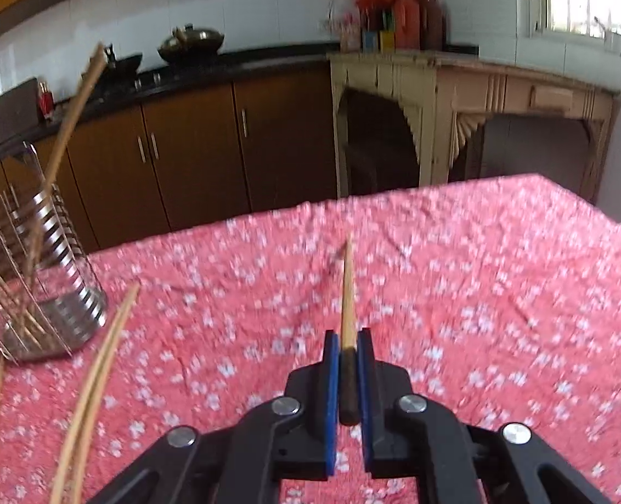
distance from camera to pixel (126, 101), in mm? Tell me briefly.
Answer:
Estimated at 1065 millimetres.
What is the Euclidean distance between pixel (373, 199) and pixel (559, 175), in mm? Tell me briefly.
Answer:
roughly 1136 millimetres
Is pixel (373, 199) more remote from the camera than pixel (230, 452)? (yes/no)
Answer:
Yes.
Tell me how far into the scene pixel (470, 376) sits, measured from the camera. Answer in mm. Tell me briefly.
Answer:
189 millimetres from the camera.
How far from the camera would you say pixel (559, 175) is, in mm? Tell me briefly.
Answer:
It's roughly 1054 millimetres from the lens.
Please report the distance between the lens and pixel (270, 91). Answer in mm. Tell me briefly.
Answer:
Close to 1216 millimetres.
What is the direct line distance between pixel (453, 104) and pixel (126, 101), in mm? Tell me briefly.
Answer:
Approximately 1141 millimetres.
